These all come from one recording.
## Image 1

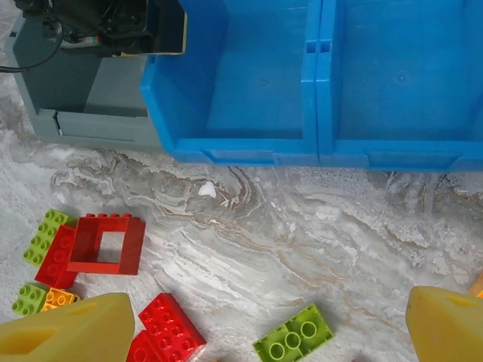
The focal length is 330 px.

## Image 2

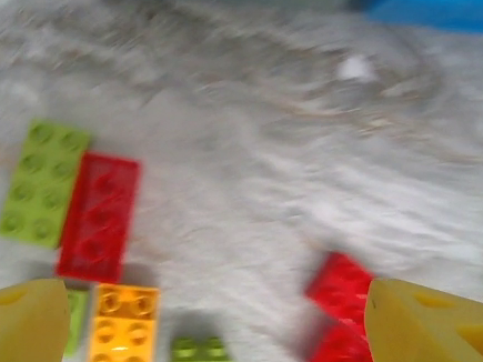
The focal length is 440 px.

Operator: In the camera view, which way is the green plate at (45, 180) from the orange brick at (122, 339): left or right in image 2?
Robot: Left
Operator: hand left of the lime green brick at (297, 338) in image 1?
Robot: Yes
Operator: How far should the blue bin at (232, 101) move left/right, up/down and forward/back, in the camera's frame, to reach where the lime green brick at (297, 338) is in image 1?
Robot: Right by 64 mm / down by 223 mm / back by 95 mm
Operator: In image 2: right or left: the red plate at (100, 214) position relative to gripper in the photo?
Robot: Left
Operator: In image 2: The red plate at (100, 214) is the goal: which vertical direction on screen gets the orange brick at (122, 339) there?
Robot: Up
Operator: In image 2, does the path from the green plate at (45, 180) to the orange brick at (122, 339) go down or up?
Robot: Down
